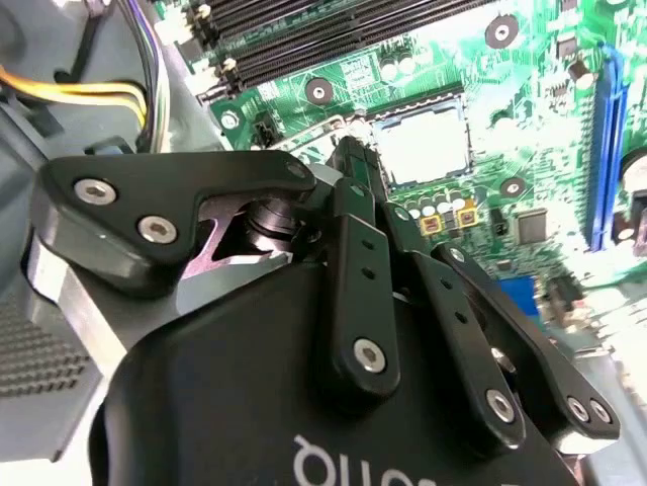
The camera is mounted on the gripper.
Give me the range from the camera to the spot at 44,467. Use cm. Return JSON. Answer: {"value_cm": 9.7}
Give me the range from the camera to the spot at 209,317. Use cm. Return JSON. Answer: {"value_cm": 6.9}
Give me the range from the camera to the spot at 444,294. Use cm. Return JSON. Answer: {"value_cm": 9.7}
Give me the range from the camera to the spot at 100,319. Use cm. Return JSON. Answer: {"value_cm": 6.9}
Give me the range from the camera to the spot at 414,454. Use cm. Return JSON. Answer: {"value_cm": 6.5}
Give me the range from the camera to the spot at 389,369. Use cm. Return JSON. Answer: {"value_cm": 6.9}
